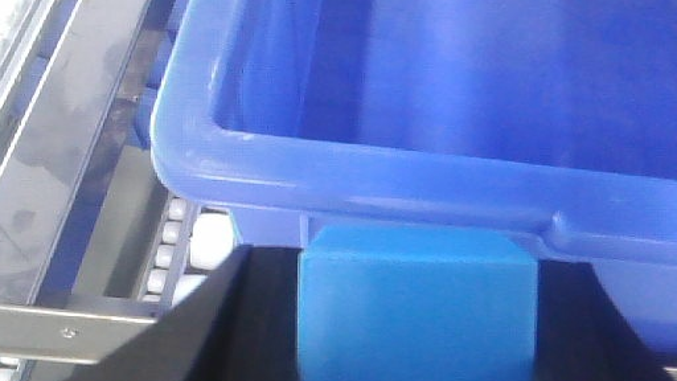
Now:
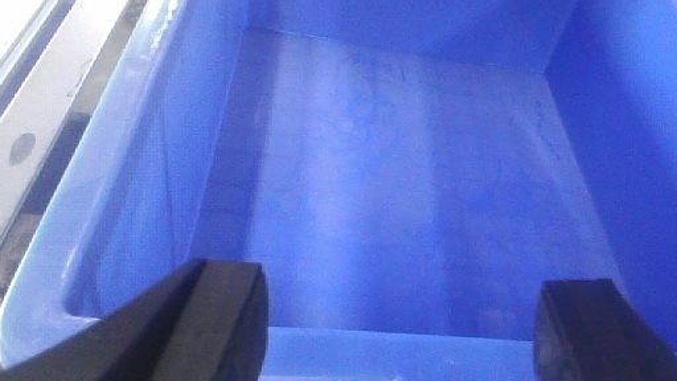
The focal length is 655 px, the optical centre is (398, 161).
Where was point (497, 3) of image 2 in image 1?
out of view
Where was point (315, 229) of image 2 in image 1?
[432, 53]
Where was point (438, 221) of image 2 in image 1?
[563, 49]
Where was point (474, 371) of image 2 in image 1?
[641, 210]
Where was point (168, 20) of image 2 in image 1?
out of view
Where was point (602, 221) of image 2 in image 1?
out of view
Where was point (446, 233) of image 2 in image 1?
[572, 62]
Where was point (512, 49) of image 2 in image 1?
out of view
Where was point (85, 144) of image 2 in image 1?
out of view
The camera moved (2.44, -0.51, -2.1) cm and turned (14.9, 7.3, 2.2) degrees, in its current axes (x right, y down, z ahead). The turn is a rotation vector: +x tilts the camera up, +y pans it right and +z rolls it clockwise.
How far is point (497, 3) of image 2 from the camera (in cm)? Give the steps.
Match in image 1: out of view, so can't triangulate
Depth by eye: about 63.8 cm
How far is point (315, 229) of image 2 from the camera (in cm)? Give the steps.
Match in image 1: (432, 53)
Lens distortion: small
Corrected for the turn = (432, 53) rotated by (-14.9, -7.3, -2.2) degrees = (347, 225)
Disparity in x = 347 - 315 = 32 px
Pixels from centre = 347 - 398 = -51 px
Depth = (focal length * move right - pixels from centre * move ahead) / disparity = (655 * 2.44 - (-51) * (-2.1)) / 32 = (1598.2 - 107.1) / 32 = 1491.1 / 32 = 46.6 cm
